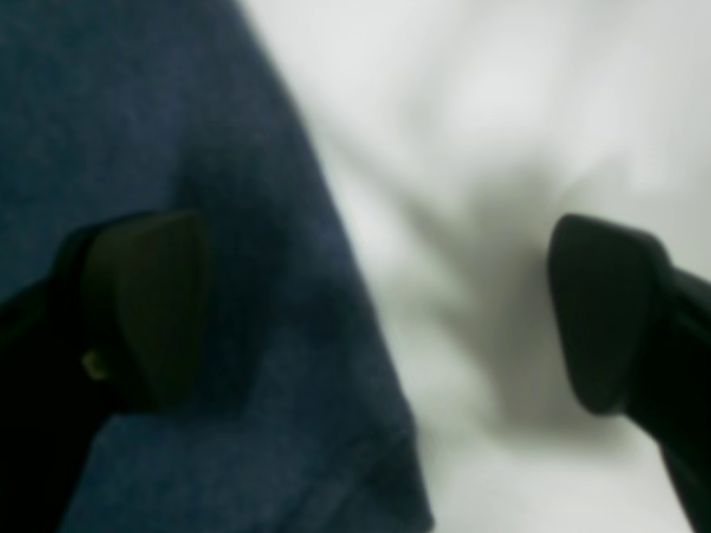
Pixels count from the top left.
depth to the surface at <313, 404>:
0.106 m
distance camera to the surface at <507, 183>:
0.119 m
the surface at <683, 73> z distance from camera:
0.112 m
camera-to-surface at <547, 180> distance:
0.118 m
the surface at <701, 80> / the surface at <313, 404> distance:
0.120 m
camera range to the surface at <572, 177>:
0.117 m
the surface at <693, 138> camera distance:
0.113 m
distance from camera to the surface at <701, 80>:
0.111 m
